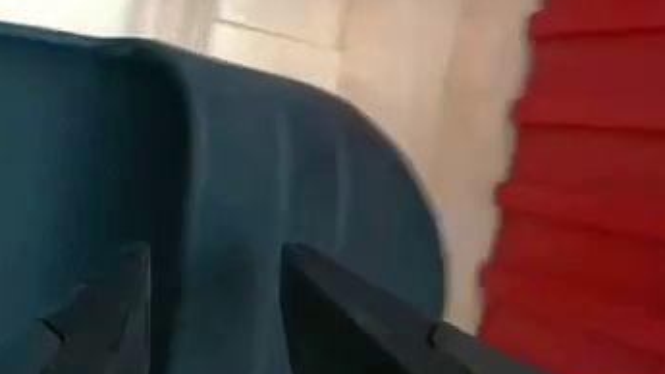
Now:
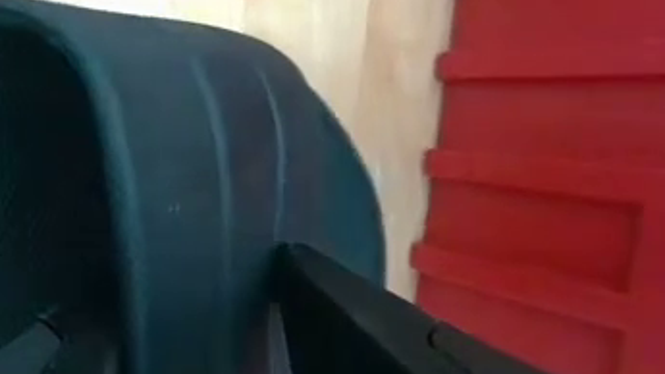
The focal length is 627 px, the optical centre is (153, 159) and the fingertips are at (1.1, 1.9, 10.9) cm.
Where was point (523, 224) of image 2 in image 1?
[582, 254]
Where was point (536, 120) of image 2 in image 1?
[598, 164]
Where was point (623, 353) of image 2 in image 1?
out of view
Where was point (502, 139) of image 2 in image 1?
[567, 179]
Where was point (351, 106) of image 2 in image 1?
[427, 145]
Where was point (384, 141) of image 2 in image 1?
[459, 175]
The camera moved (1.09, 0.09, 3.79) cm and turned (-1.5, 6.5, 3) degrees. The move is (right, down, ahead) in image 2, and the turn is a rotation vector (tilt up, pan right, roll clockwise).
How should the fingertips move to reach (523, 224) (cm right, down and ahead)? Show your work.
Same point in image 1: (582, 254)
Lens distortion: small
Corrected for the turn = (582, 254) rotated by (1.5, -6.5, -3) degrees = (487, 212)
Parallax in x = 487 - 523 = -36 px
Pixels from centre = 487 - 153 = 334 px
Depth = (focal length * move right - pixels from centre * move ahead) / parallax = (627 * 1.09 - 334 * 3.79) / (-36) = (683.43 - 1265.86) / (-36) = -582.43 / (-36) = 16.2 cm
Right of the camera = (x - centre x) * depth / focal length = (523 - 153) * 16.2 / 627 = 9.6 cm
Down from the camera = (y - centre y) * depth / focal length = (224 - 159) * 16.2 / 627 = 1.7 cm
From the fingertips = (right, down, depth) - fingertips = (9.6, 1.7, 16.2) - (1.1, 1.9, 10.9) = (8.5, -0.2, 5.3) cm
Between the fingers? no
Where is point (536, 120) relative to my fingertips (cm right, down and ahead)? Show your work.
Same point in image 1: (598, 164)
Lens distortion: small
Corrected for the turn = (598, 164) rotated by (1.5, -6.5, -3) degrees = (498, 128)
Parallax in x = 498 - 536 = -38 px
Pixels from centre = 498 - 153 = 345 px
Depth = (focal length * move right - pixels from centre * move ahead) / parallax = (627 * 1.09 - 345 * 3.79) / (-38) = (683.43 - 1307.55) / (-38) = -624.12 / (-38) = 16.4 cm
Right of the camera = (x - centre x) * depth / focal length = (536 - 153) * 16.4 / 627 = 10.0 cm
Down from the camera = (y - centre y) * depth / focal length = (120 - 159) * 16.4 / 627 = -1.0 cm
From the fingertips = (right, down, depth) - fingertips = (10.0, -1.0, 16.4) - (1.1, 1.9, 10.9) = (8.9, -2.9, 5.5) cm
Between the fingers? no
